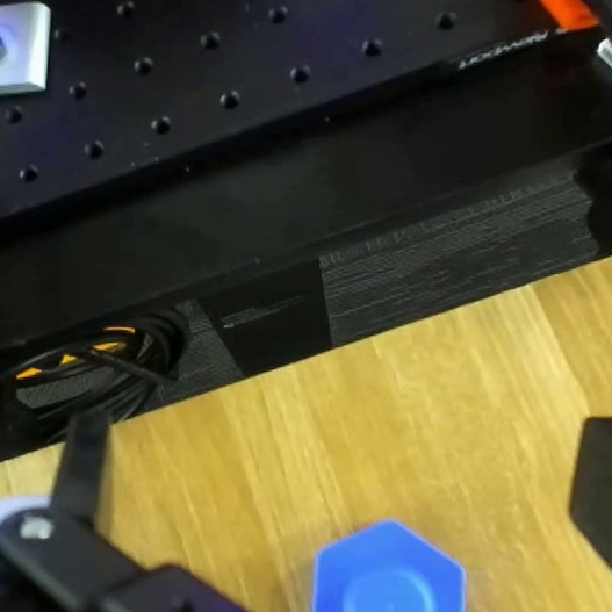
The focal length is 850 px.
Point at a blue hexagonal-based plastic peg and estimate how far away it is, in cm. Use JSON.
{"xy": [388, 580], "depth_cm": 23.4}
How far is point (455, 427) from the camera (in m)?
0.278
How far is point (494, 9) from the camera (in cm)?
28.8
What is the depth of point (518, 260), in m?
1.027
